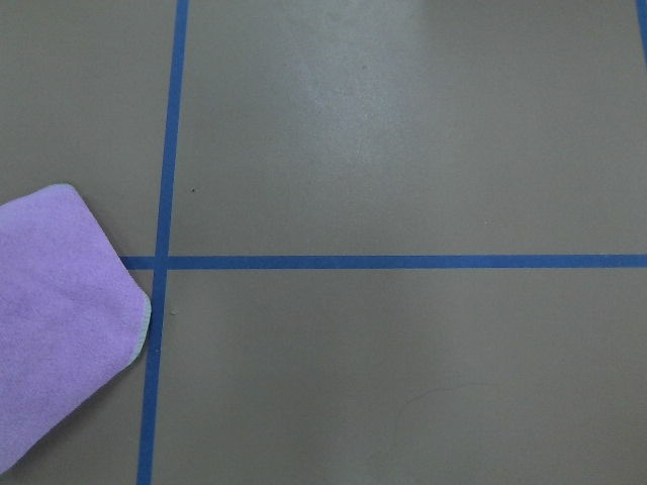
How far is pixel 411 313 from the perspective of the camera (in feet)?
1.141

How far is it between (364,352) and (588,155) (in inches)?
9.42

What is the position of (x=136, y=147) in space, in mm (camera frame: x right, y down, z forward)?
(-150, -75, 373)

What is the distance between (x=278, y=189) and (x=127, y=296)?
0.135 metres

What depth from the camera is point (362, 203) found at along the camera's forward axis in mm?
365

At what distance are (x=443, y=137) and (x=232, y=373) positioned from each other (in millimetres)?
245

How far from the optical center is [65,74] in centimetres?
38.5

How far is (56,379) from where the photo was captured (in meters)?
0.299

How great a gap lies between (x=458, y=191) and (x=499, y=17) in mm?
163

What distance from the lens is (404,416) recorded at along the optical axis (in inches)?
13.10

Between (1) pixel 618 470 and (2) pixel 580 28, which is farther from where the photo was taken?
(2) pixel 580 28

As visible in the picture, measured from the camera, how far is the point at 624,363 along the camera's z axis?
342mm

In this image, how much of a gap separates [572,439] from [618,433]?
3.3 cm

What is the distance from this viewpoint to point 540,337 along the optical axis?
345 mm

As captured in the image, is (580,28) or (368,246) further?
(580,28)

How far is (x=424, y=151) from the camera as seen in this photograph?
0.374 meters

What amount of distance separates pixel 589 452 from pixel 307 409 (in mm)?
201

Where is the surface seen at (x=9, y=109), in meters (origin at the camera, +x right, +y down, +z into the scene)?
(-0.256, -0.107, 0.378)

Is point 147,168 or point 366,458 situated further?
point 147,168

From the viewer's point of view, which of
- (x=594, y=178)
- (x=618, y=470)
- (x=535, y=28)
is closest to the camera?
(x=618, y=470)

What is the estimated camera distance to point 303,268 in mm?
354

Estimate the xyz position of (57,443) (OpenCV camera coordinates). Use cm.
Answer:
(-18.7, 14.2, 32.6)

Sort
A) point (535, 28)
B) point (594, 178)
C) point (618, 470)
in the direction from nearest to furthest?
point (618, 470)
point (594, 178)
point (535, 28)
